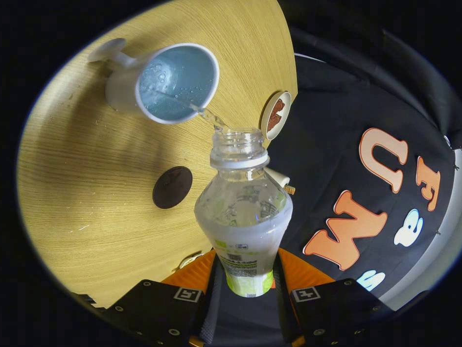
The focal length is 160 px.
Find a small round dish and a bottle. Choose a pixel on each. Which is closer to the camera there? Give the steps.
Small round dish: at (282, 96), depth ≈ 46.5 cm
Bottle: at (243, 206), depth ≈ 8.3 cm
Depths: 8.3 < 46.5
Answer: bottle
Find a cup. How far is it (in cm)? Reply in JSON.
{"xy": [176, 70], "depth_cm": 12.9}
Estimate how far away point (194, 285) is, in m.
0.079
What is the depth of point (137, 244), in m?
0.276
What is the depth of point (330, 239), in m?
0.585
